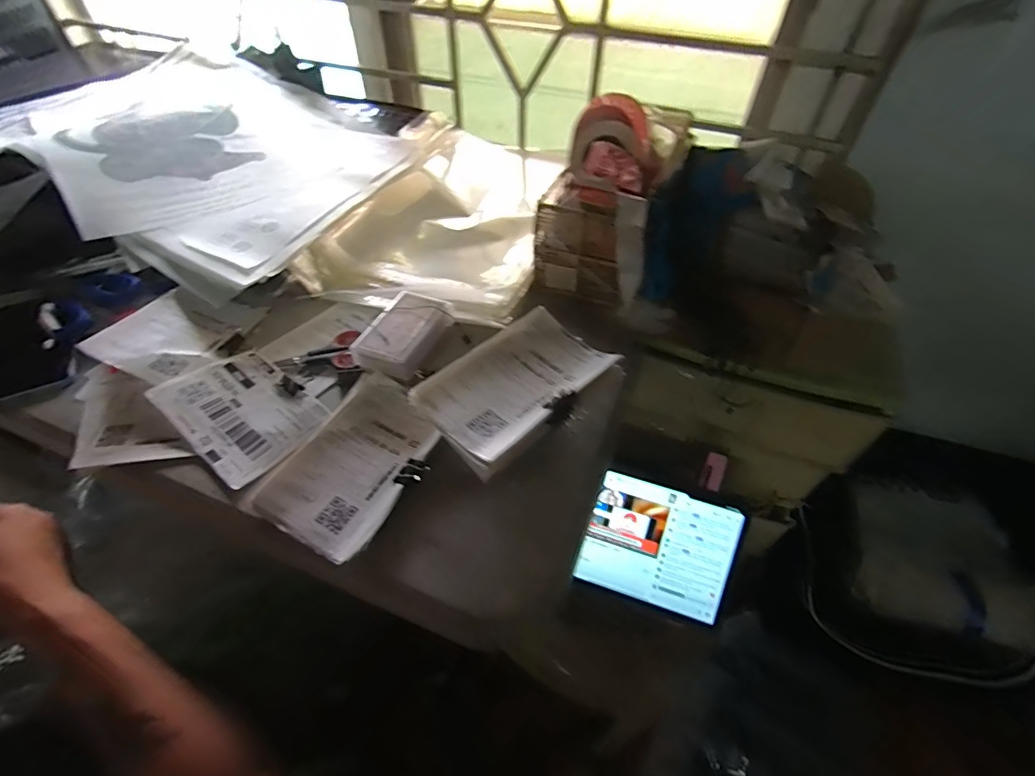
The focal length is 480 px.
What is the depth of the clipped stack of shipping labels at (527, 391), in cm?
39.7
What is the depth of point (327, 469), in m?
0.40
